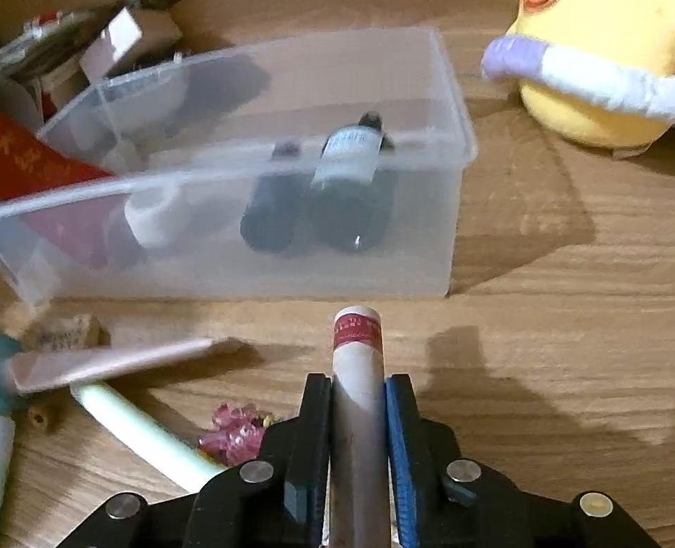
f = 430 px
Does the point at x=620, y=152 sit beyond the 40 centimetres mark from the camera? nope
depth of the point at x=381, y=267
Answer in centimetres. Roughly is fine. 17 centimetres
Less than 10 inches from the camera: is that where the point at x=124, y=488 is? yep
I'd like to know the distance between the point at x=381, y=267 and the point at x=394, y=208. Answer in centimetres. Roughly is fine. 3 centimetres
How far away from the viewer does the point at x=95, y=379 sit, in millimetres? 163 millimetres
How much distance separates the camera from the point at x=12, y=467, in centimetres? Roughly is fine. 15 centimetres
